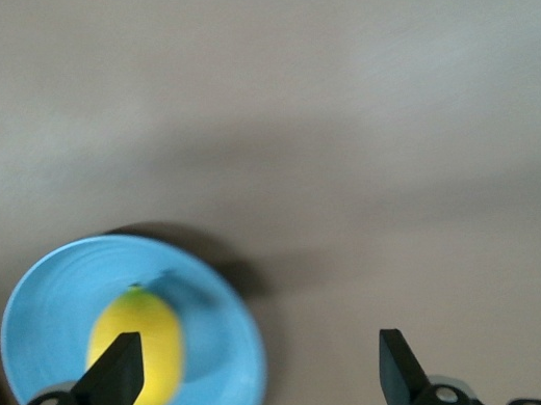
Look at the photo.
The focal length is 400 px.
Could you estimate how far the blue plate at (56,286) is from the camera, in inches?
13 inches.
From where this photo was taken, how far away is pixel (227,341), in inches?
12 inches.
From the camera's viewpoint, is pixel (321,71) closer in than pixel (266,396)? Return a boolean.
True
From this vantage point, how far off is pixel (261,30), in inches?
11 inches.
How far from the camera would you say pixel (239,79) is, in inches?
11 inches.
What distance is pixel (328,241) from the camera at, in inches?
12 inches.
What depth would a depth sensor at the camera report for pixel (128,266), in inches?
12 inches.
